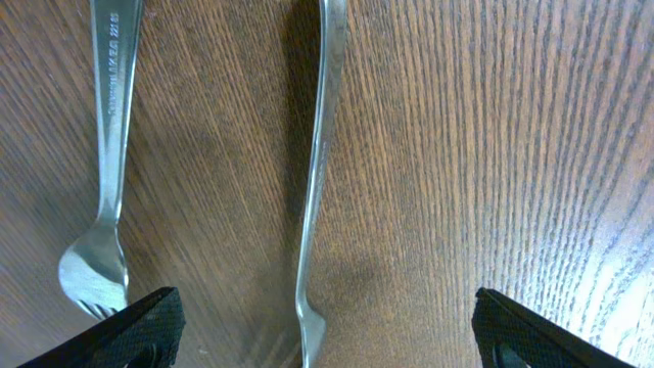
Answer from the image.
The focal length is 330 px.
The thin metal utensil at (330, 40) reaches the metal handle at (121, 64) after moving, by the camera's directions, 0.066 meters left, 0.006 meters down and 0.004 meters forward.
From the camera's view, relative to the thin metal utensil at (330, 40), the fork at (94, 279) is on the left.
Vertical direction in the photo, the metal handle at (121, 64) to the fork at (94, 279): down.
